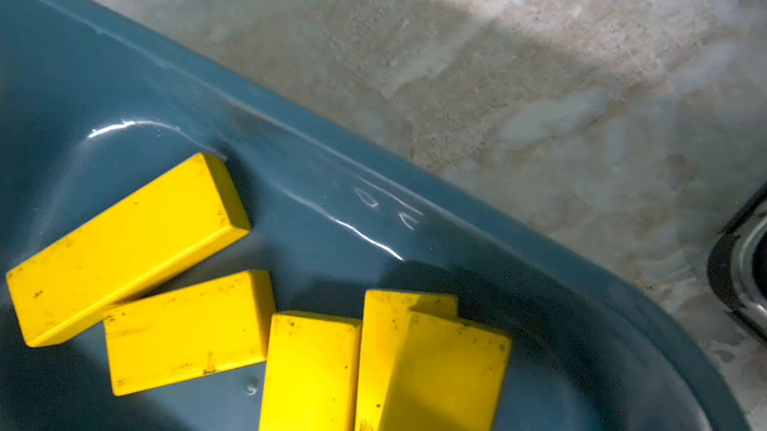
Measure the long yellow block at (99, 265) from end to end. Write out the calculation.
Real size ≈ 8.9 cm
Edge pixels: (17, 314), (233, 187)
Apparent size = sqrt((233 - 17)^2 + (314 - 187)^2) = 251 px
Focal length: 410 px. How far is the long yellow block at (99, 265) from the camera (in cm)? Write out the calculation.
Distance = focal length * real size / apparent size = 410 * 8.9 / 251 = 14.5 cm
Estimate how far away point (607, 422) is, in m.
0.117
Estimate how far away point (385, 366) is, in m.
0.120
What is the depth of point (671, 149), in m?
0.132
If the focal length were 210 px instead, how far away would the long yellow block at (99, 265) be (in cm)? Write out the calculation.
Distance = focal length * real size / apparent size = 210 * 8.9 / 251 = 7.4 cm
